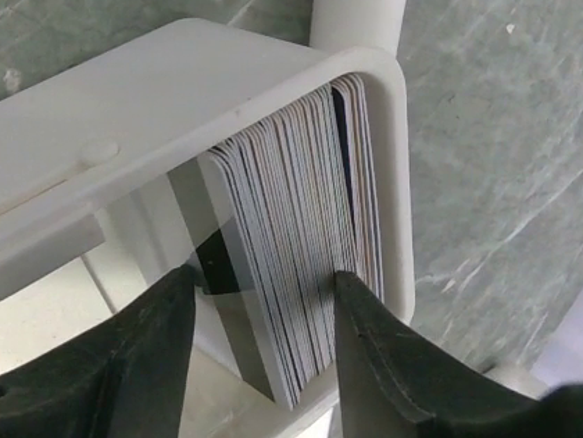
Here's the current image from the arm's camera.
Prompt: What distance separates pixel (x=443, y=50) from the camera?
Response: 22.3 centimetres

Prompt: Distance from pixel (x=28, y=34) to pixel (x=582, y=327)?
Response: 49.8 centimetres

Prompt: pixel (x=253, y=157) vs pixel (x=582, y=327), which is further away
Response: Pixel (x=582, y=327)

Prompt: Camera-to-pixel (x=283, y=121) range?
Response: 11.3 centimetres

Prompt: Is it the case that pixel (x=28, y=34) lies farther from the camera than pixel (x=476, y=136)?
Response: No

